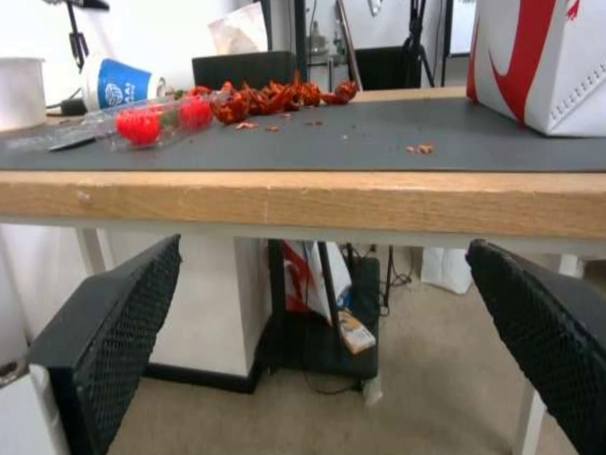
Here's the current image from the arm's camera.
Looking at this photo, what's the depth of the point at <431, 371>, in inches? about 48.4 inches
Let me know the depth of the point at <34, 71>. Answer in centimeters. about 60.8 centimeters
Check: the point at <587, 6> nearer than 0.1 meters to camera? no
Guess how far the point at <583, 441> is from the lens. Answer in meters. about 0.078 meters
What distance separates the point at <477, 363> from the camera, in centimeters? about 124.5 centimeters
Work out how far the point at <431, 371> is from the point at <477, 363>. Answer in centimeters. about 17.2 centimeters
